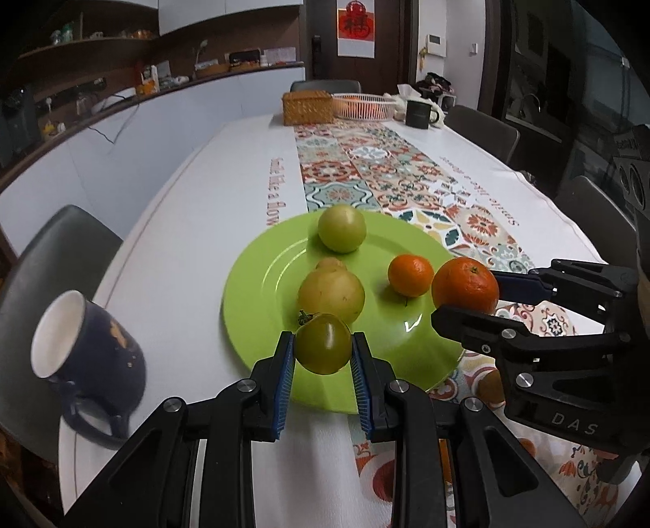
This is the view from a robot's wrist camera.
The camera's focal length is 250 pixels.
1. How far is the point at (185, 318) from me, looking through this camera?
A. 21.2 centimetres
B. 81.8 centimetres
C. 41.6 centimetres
A
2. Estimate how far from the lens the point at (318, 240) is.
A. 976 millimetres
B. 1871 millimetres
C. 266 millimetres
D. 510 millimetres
C
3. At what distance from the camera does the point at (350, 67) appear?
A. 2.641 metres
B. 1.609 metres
B
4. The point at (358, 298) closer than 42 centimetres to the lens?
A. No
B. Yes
B
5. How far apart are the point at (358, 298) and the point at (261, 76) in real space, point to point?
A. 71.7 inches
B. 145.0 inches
A
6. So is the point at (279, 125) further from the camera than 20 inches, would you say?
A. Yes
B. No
A
